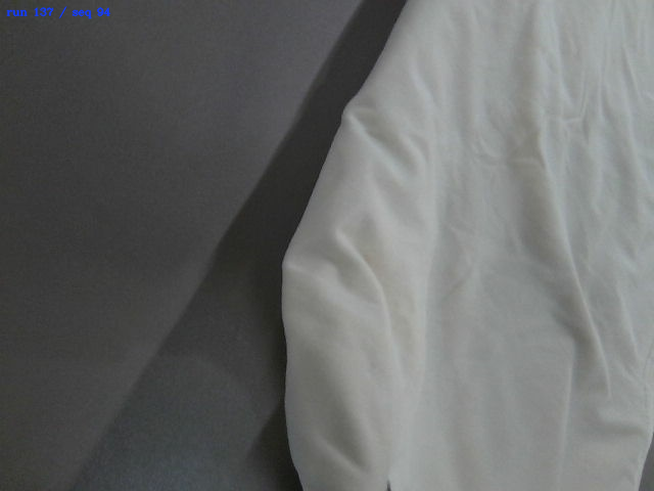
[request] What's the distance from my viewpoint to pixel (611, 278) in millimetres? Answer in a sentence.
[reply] Pixel (611, 278) appears at a camera distance of 286 millimetres.
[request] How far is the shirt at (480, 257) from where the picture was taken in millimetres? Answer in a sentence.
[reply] The depth of the shirt at (480, 257) is 239 millimetres.
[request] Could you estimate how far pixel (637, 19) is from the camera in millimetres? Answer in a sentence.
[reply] The z-distance from the camera to pixel (637, 19) is 262 millimetres.
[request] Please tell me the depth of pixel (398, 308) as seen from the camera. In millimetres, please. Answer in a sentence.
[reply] The distance from the camera to pixel (398, 308) is 209 millimetres.
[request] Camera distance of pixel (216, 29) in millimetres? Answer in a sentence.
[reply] The distance between the lens and pixel (216, 29) is 170 millimetres.
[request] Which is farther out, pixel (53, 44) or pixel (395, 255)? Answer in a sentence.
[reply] Of the two, pixel (53, 44) and pixel (395, 255), the farther is pixel (395, 255).
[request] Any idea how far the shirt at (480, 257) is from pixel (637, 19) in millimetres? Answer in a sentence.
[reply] The Euclidean distance from the shirt at (480, 257) to pixel (637, 19) measures 164 millimetres.
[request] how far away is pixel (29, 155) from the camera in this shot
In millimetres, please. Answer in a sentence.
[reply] From the lens, pixel (29, 155) is about 152 millimetres away.
